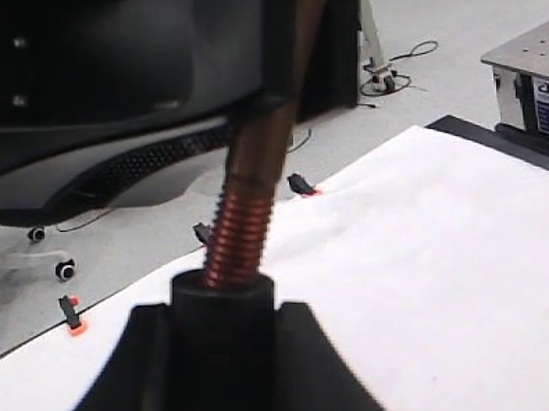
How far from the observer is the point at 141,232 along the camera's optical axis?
2.321 metres

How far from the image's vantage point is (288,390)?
0.091 m

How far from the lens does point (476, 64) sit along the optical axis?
261.4 cm

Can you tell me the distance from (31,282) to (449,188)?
1.832 metres

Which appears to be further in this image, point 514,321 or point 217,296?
point 514,321

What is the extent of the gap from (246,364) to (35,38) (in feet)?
0.215

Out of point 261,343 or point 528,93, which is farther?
point 528,93

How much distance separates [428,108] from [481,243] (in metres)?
1.895

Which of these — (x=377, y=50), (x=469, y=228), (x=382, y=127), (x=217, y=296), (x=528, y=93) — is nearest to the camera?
(x=217, y=296)

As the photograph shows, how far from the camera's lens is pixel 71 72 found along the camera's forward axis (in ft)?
0.373

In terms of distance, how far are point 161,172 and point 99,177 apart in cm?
1.3

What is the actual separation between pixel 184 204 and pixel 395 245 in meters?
1.793

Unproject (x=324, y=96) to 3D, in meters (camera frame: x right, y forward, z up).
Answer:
(0.008, 0.114, 0.018)

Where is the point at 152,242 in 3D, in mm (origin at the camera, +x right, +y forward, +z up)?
(-404, 2247, -122)

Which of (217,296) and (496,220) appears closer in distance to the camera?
(217,296)

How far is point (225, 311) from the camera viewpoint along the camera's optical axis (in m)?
0.105

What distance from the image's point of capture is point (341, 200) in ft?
2.439

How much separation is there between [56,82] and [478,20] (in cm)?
305.4

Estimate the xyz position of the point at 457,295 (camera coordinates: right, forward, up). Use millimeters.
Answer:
(148, 582, -72)

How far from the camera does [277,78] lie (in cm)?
10.4

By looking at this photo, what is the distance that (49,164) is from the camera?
0.399 feet

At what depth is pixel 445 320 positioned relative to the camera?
22.15 inches

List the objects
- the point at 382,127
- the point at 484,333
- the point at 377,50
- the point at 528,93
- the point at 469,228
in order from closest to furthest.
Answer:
the point at 484,333, the point at 469,228, the point at 528,93, the point at 382,127, the point at 377,50
